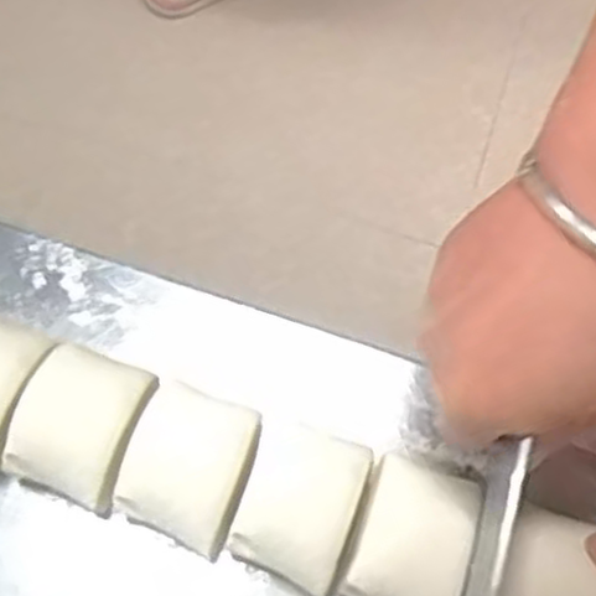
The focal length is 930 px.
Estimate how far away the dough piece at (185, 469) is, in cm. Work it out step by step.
Opposite edges: (211, 396), (161, 532)
True size ≈ 5.5 cm
Size in the image = √((211 - 161)² + (532 - 396)²) = 145 px
Distance from the camera = focal length · true size / size in the image = 930 · 5.5 / 145 = 35.3 cm
